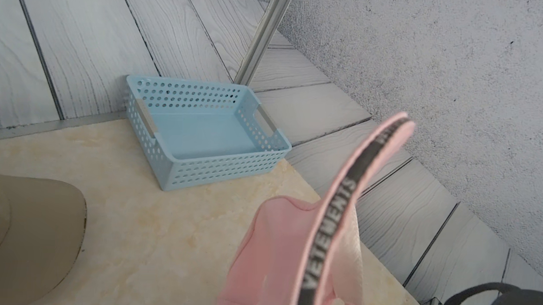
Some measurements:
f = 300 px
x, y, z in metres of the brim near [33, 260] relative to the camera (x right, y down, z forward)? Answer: (-0.276, 0.106, 0.334)
